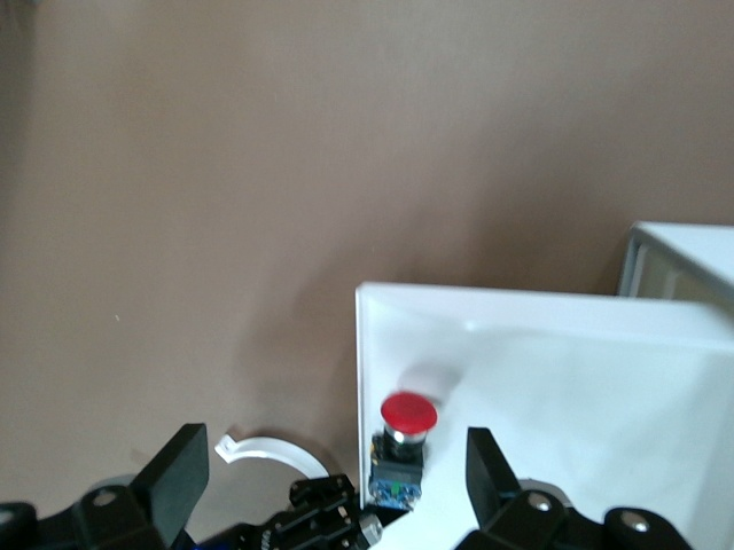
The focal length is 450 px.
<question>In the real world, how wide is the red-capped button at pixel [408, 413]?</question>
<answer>0.037 meters</answer>
